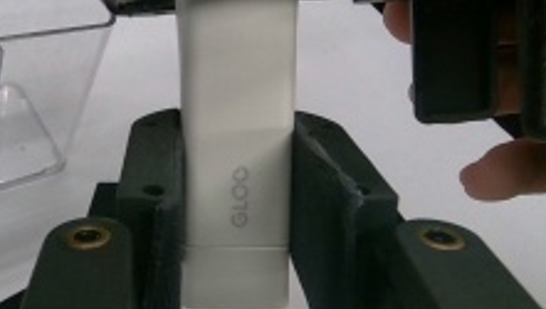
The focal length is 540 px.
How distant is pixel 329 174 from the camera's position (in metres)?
0.084

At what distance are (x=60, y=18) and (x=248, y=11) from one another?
0.483 ft

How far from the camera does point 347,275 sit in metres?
0.079

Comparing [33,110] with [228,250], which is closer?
[228,250]

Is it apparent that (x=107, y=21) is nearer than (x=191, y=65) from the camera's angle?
No

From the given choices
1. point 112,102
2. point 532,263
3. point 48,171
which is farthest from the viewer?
point 532,263

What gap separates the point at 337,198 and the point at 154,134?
3.4cm

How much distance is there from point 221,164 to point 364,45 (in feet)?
1.229

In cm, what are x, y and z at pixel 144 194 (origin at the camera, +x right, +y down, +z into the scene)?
(-1.9, 0.6, 7.6)

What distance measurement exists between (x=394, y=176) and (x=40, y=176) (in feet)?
0.714

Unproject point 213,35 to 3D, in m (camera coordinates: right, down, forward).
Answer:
(-0.010, -0.020, 0.088)

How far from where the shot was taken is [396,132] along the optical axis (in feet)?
1.272

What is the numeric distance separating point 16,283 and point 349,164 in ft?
0.533

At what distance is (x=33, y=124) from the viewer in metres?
0.197

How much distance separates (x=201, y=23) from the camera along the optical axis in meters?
0.088

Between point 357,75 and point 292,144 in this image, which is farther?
point 357,75

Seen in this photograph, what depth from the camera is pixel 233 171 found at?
9.5cm

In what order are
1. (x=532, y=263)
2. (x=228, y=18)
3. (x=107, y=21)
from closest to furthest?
1. (x=228, y=18)
2. (x=107, y=21)
3. (x=532, y=263)

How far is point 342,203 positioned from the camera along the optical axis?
0.080 metres

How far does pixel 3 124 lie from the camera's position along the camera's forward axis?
0.186 meters

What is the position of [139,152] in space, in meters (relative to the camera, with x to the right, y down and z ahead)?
(-0.022, 0.000, 0.087)

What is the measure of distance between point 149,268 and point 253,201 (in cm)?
2.6

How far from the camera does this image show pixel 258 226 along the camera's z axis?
0.097 metres
